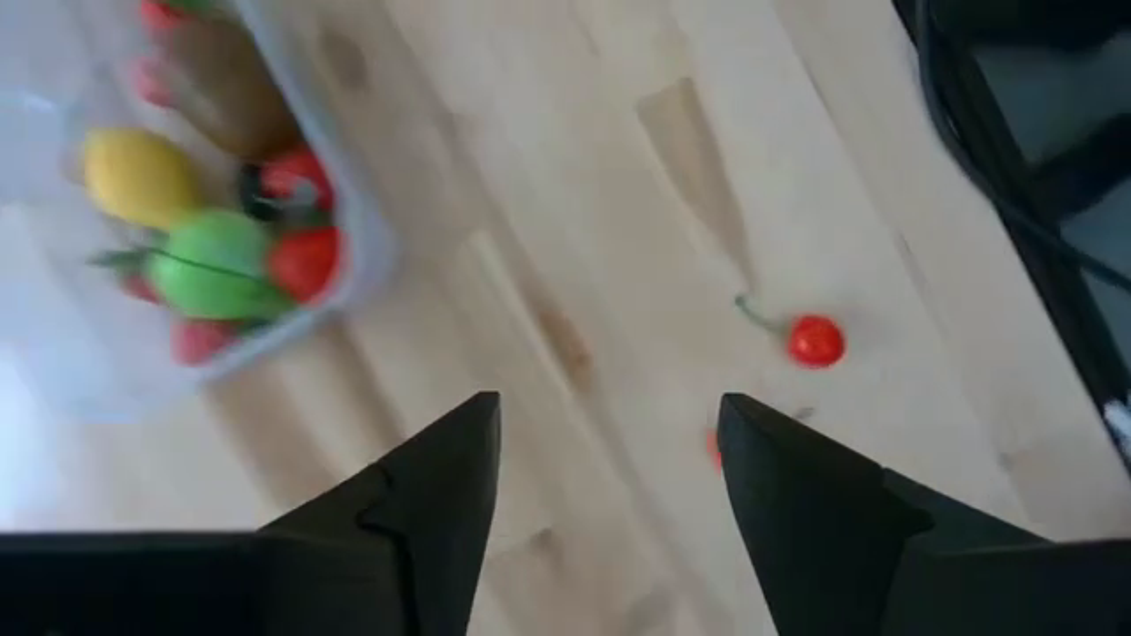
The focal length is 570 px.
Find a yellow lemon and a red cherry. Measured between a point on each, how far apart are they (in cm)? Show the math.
Yellow lemon: pixel (144, 182), depth ~ 25.5 cm
Red cherry: pixel (815, 345), depth ~ 27.0 cm
Difference across the image ~ 31.7 cm
Depth difference = 27.0 - 25.5 = 1.5 cm
Straight-line distance = sqrt(difference across the image**2 + depth difference**2) = sqrt(31.7**2 + 1.5**2) = 31.7 cm
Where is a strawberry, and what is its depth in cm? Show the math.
Pixel: (292, 170)
Edge pixels: (264, 166), (329, 182)
Apparent size = sqrt((329 - 264)**2 + (182 - 166)**2) = 67 px
Real size ~ 3.1 cm
Distance = focal length * real size / apparent size = 570 * 3.1 / 67 = 26.4 cm
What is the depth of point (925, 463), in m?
0.29
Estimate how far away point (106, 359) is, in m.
0.30
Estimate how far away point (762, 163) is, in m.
0.28
